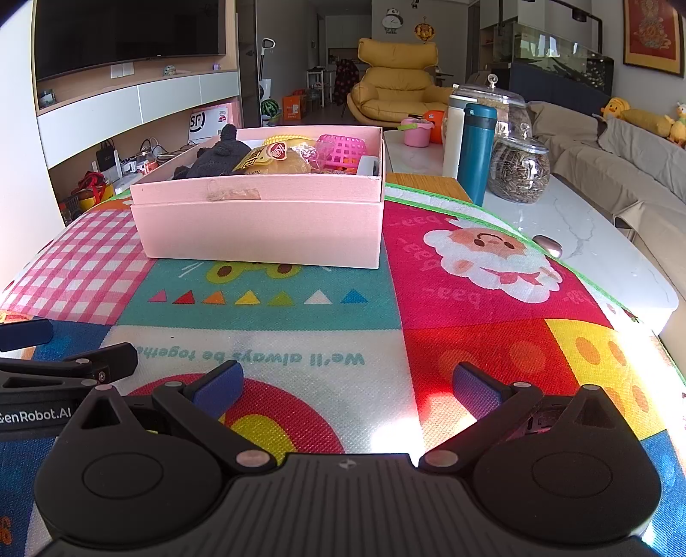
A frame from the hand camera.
(1) At what distance from the camera does the surface at (314,354) appear?
Solution: 0.166 metres
(2) At what distance from the camera does the surface at (416,28) appear?
Solution: 4.013 metres
(3) At what distance from the camera does the surface at (512,425) appear?
Solution: 0.065 metres
(4) At what distance from the camera does the surface at (89,232) appear?
Solution: 0.280 metres
(5) At what distance from the camera does the surface at (512,158) appear?
Solution: 0.611 metres
(6) At what distance from the camera does the surface at (571,84) appear?
Solution: 1.565 metres
(7) What's the z-distance of the surface at (332,137) from the camera?
Solution: 0.297 metres
